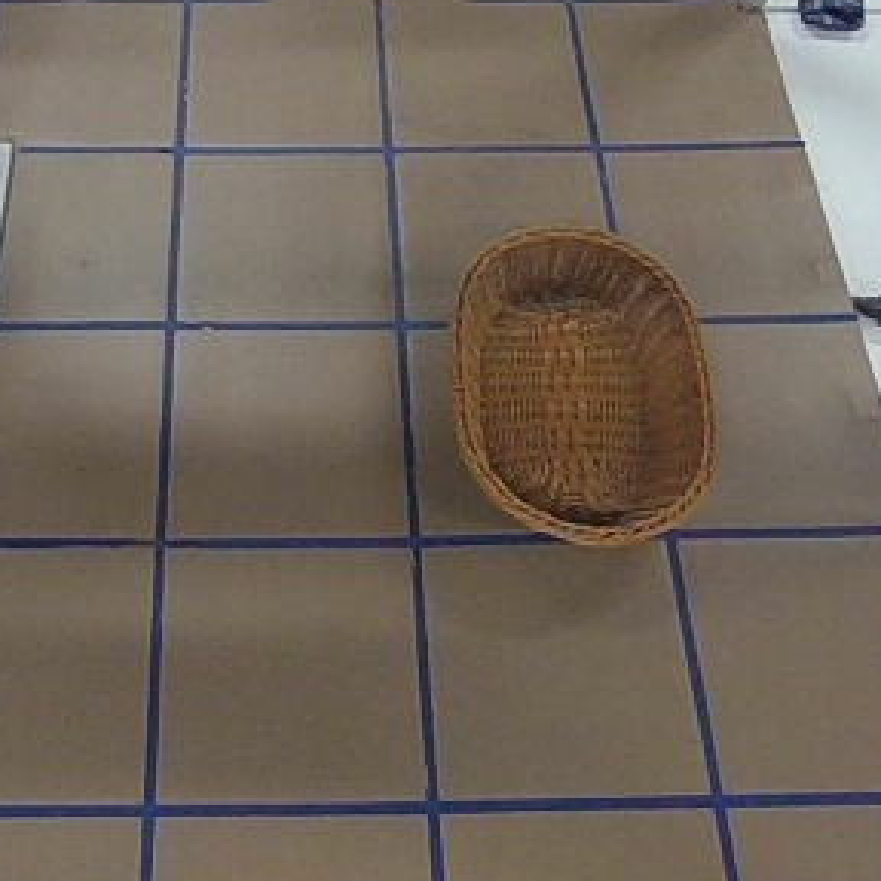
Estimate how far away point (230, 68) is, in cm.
136.0
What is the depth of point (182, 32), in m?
1.397
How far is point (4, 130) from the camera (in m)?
1.312
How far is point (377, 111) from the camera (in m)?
1.330
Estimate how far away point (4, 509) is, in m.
1.083
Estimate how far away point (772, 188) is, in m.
1.265
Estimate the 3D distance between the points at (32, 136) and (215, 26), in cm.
27.7
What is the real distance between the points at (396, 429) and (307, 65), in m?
0.504
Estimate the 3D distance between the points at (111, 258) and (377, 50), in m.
0.441
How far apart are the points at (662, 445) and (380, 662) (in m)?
0.343
